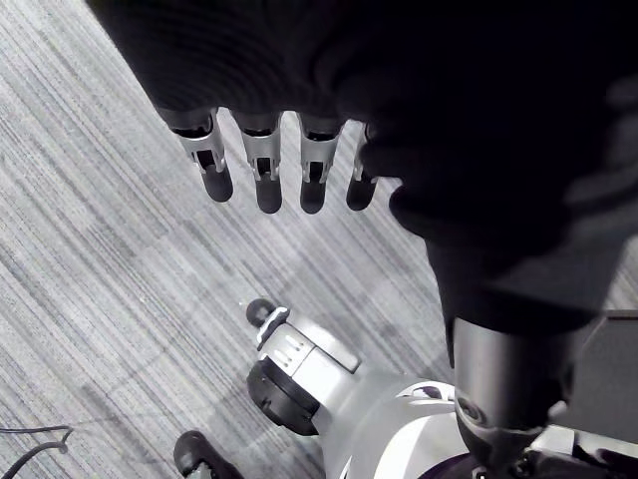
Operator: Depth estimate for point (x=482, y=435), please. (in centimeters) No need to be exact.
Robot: 9
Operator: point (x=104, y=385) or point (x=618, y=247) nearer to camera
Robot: point (x=618, y=247)
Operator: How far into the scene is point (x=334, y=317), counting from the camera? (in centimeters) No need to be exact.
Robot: 62
